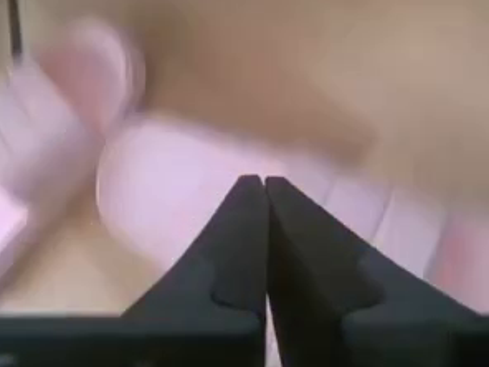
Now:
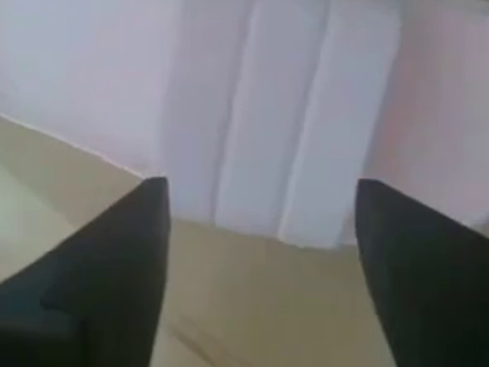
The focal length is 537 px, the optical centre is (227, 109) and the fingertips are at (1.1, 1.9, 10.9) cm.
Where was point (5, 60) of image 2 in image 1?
[137, 194]
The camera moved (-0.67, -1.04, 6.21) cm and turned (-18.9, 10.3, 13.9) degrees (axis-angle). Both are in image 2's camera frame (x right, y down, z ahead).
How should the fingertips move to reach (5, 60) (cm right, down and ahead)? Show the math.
Match in image 1: (137, 194)
Lens distortion: small
Without the rotation = (137, 194) rotated by (18.9, -10.3, -13.9) degrees = (37, 49)
Parallax in x = 37 − 5 = 32 px
Pixels from centre = 37 − 227 = -190 px
Depth = (focal length × move right − pixels from centre × move ahead) ÷ parallax = (537 × (-0.67) − (-190) × 6.21) ÷ 32 = (-359.79 − (-1179.9)) ÷ 32 = 820.11 ÷ 32 = 25.6 cm
Right of the camera = (x − centre x) × depth ÷ focal length = (5 − 227) × 25.6 ÷ 537 = -10.6 cm
Down from the camera = (y − centre y) × depth ÷ focal length = (60 − 109) × 25.6 ÷ 537 = -2.3 cm
From the fingertips = (right, down, depth) − fingertips = (-10.6, -2.3, 25.6) − (1.1, 1.9, 10.9) = (-11.7, -4.2, 14.7) cm
Would the fingertips close on that exact spot? no
